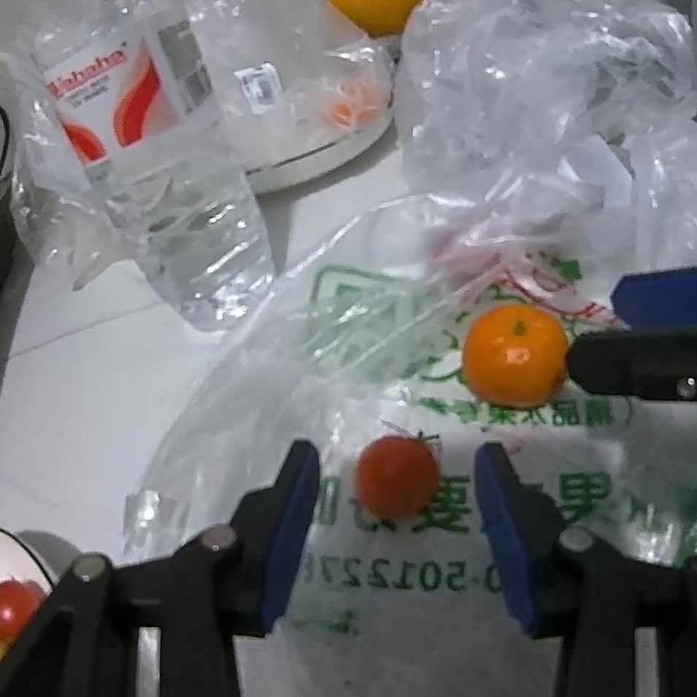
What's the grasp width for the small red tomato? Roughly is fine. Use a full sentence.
From the image, the width of the small red tomato is estimated at 29mm.
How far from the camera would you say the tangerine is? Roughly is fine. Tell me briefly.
The z-distance from the camera to the tangerine is 149mm.
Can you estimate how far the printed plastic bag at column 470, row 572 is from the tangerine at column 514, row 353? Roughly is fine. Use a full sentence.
Going straight from the tangerine to the printed plastic bag covers 76mm.
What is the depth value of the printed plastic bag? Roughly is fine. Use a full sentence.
Along the camera's viewing axis, the printed plastic bag is 133mm out.
